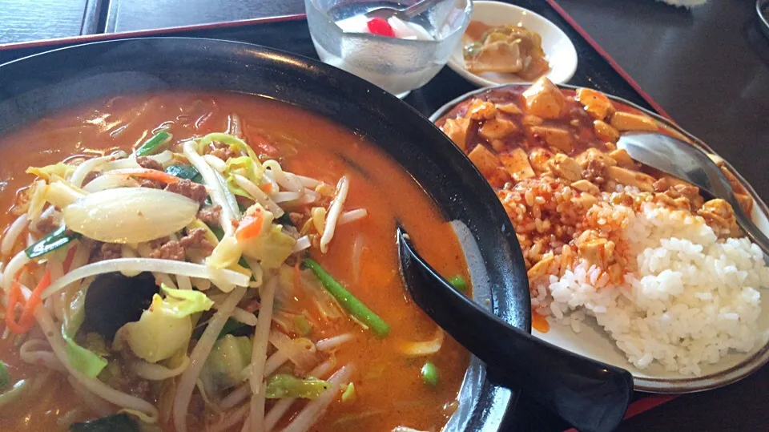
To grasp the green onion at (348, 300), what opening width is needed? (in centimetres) About 0.5 cm.
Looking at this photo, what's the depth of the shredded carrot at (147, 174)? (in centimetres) About 20.9 cm.
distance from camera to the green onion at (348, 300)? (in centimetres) About 21.2 cm.
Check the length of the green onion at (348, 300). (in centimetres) About 3.6 cm.
